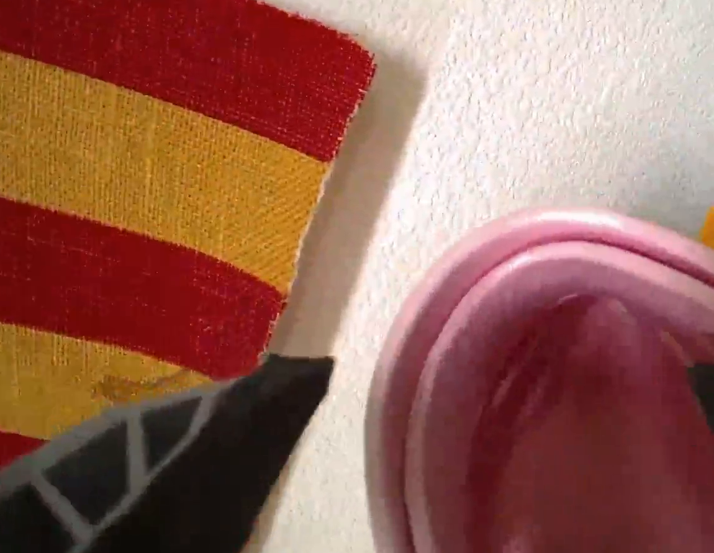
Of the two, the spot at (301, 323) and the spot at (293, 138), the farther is the spot at (301, 323).
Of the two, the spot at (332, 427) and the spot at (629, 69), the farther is the spot at (332, 427).
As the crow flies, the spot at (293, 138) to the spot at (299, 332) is 8.9 cm.
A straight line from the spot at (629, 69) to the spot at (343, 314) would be 16.8 cm long.
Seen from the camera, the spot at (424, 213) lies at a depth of 25.8 cm.
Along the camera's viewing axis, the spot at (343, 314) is 27.0 cm out.
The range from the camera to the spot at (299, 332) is 27.0 cm.
